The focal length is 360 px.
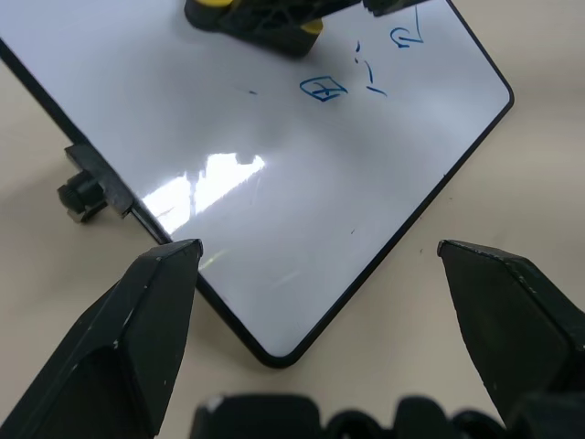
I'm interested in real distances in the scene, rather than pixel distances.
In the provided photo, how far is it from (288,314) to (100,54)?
14.0cm

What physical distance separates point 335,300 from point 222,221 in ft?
0.214

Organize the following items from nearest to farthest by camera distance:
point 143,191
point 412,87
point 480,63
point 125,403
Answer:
point 125,403, point 143,191, point 412,87, point 480,63

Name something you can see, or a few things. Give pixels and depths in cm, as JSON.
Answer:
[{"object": "eraser", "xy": [260, 17], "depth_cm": 15.9}]

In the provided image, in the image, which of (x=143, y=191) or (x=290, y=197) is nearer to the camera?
(x=143, y=191)

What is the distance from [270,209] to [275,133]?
0.132 ft

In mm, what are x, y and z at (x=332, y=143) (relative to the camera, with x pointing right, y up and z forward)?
(22, 42, 197)

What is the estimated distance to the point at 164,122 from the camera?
16.0 cm

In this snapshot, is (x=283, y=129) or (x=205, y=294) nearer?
(x=205, y=294)

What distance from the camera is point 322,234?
18.1cm

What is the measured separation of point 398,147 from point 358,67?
5.4cm

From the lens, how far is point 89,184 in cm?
13.9

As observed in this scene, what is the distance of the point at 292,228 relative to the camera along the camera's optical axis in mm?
175

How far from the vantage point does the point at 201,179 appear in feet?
0.529

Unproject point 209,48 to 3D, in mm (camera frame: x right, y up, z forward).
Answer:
(-41, 85, 178)

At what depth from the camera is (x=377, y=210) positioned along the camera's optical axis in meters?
0.198

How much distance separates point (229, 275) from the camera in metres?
0.157

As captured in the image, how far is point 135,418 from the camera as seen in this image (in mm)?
66
